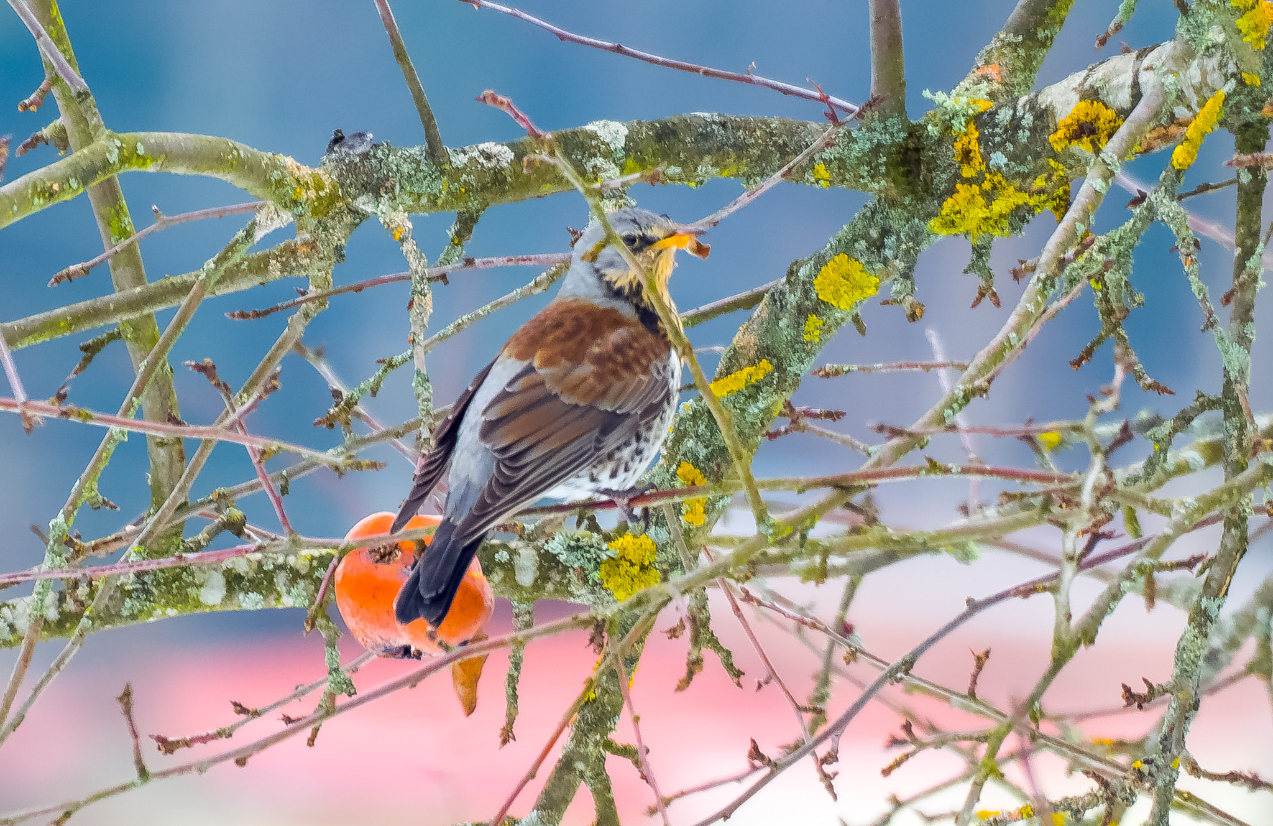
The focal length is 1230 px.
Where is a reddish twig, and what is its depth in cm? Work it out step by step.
Position in the image: (153, 227)
Opposite edges: (48, 280), (262, 201)
Size in the image = sqrt((262 - 48)**2 + (280 - 201)**2) = 228 px
Physical size ~ 10.4 cm
Distance = focal length * physical size / size in the image = 1230 * 10.4 / 228 = 56.1 cm
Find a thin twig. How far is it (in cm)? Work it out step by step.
Position in the image: (406, 275)
Opposite edges: (225, 314), (569, 255)
Size in the image = sqrt((569 - 225)**2 + (314 - 255)**2) = 349 px
Physical size ~ 17.3 cm
Distance = focal length * physical size / size in the image = 1230 * 17.3 / 349 = 61.0 cm
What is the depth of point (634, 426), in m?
0.58
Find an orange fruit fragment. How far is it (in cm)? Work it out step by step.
Position in the image: (385, 584)
Opposite edges: (339, 565), (479, 630)
Size in the image = sqrt((479 - 339)**2 + (630 - 565)**2) = 154 px
Physical size ~ 7.0 cm
Distance = focal length * physical size / size in the image = 1230 * 7.0 / 154 = 55.9 cm
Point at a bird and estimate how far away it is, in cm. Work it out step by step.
Position in the image: (557, 403)
Opposite edges: (400, 621), (686, 227)
Size in the image = sqrt((686 - 400)**2 + (621 - 227)**2) = 487 px
Physical size ~ 23.2 cm
Distance = focal length * physical size / size in the image = 1230 * 23.2 / 487 = 58.6 cm
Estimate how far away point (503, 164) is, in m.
0.67
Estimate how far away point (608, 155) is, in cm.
67.6
